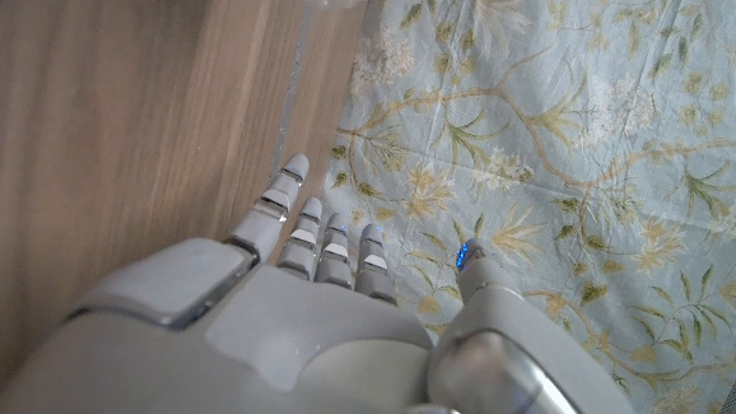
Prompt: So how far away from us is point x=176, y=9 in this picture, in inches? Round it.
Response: 6

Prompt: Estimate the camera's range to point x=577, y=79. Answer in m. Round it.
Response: 0.51

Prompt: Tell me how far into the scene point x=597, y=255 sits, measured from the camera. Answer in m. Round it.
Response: 0.56

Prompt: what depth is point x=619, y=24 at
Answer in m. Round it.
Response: 0.51

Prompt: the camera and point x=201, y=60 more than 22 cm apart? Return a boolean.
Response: False

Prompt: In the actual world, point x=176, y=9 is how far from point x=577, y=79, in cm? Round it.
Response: 60

